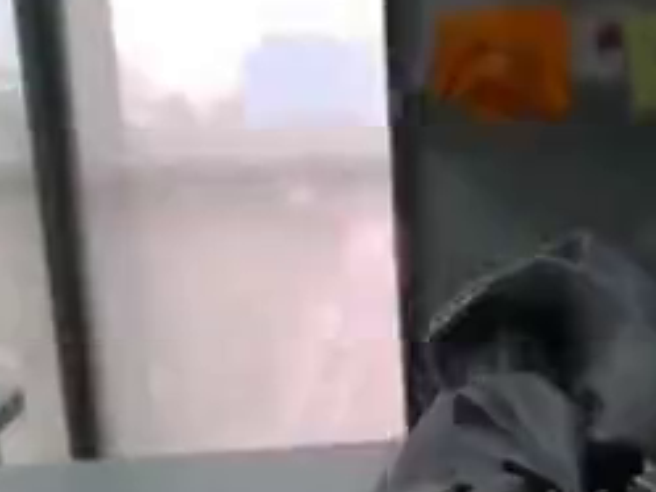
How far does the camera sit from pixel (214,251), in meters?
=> 1.82
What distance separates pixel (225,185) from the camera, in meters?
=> 1.79
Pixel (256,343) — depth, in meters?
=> 1.83
